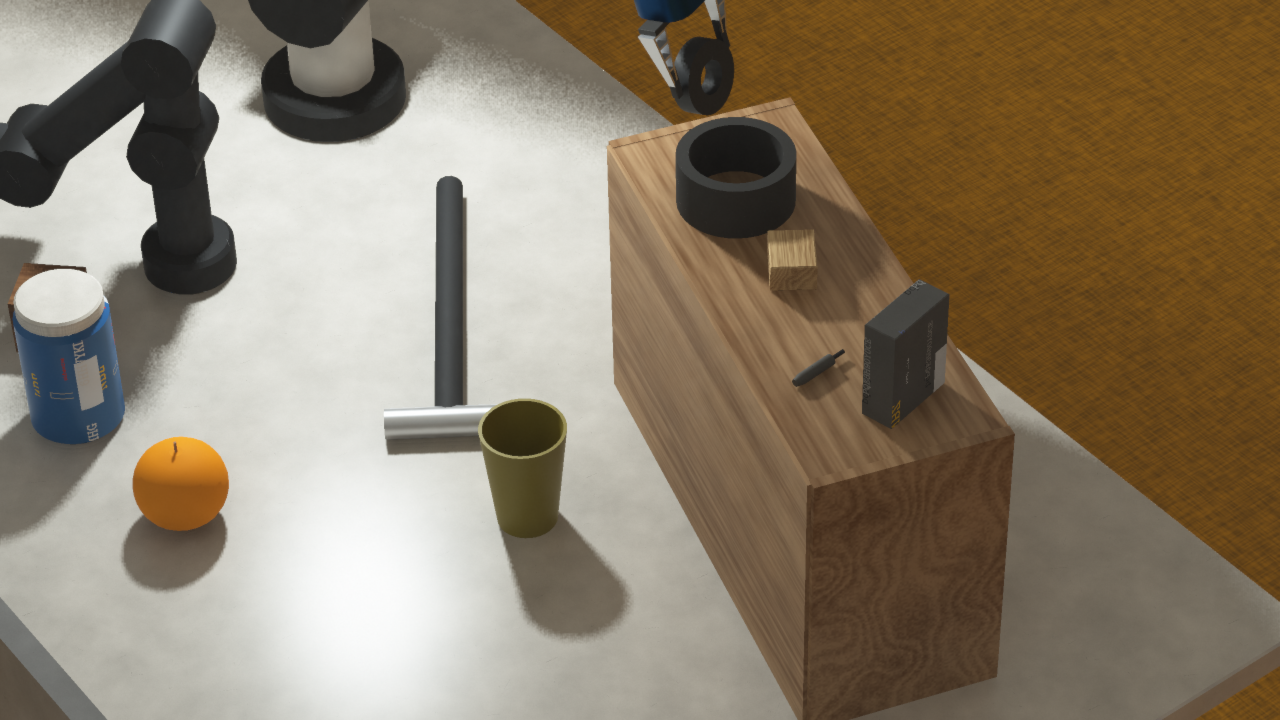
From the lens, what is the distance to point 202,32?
2.983 metres

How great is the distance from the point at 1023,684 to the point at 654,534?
1.123ft

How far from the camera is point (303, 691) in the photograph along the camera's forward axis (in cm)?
276.1

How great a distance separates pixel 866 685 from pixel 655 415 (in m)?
0.339

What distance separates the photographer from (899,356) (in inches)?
100.29

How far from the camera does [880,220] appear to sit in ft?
13.987

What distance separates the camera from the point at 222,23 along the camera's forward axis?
344.2 cm

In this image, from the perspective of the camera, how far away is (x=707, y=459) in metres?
2.795

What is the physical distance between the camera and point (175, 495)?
2852mm

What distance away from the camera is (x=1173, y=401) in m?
4.006

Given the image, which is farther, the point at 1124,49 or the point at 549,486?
the point at 1124,49

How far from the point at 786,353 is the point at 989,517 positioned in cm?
20.0

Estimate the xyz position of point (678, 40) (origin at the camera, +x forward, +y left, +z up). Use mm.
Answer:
(4551, -51, 421)

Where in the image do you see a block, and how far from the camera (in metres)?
(792, 260), 2.702 metres

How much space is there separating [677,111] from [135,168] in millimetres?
1483

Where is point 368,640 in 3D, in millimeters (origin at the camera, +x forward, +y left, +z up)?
(2802, 220, -228)

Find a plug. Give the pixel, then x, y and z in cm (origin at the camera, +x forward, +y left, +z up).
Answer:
(816, 369), at (263.0, -13.4, -0.7)

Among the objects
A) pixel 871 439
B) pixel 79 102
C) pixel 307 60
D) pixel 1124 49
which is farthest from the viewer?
pixel 1124 49

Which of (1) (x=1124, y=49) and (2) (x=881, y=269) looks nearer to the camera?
(2) (x=881, y=269)
